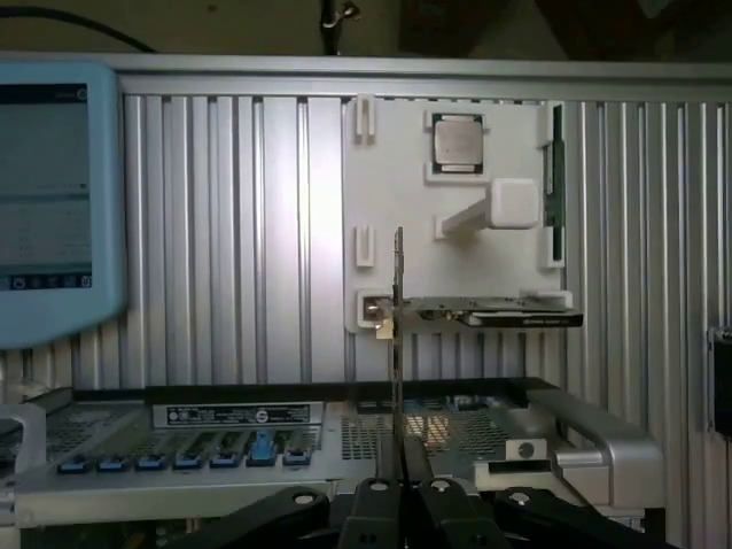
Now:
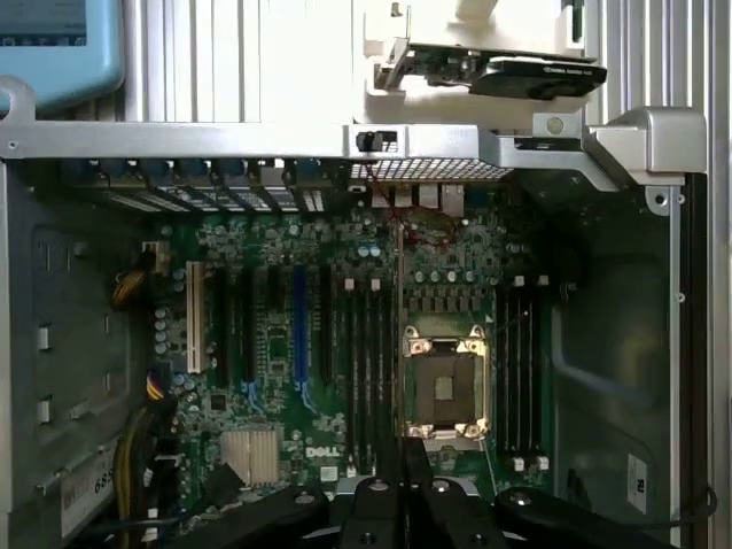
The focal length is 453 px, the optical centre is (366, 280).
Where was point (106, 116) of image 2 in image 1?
[109, 333]
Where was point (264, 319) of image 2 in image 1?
hidden
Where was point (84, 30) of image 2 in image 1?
[90, 272]
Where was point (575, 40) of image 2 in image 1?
[556, 259]
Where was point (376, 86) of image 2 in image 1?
[365, 318]
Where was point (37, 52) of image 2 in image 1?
[45, 295]
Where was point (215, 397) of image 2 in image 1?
out of view
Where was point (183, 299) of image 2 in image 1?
hidden
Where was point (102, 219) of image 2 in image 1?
hidden
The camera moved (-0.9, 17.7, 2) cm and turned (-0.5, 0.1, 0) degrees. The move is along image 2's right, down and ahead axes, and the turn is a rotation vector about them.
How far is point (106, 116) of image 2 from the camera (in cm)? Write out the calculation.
In image 1: (109, 333)
Lens distortion: small
Corrected for the turn = (109, 333) rotated by (0.5, -0.1, 0) degrees = (108, 329)
Parallax in y = 329 - 116 = 213 px
Pixels from centre = 329 - 280 = 49 px
Depth = (focal length * move down - pixels from centre * move ahead) / parallax = (453 * 17.7 - 49 * 2) / 213 = (8018.1 - 98) / 213 = 7920.1 / 213 = 37.2 cm
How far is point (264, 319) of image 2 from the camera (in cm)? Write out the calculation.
In image 1: hidden, so can't triangulate
Estimated depth: about 36.4 cm
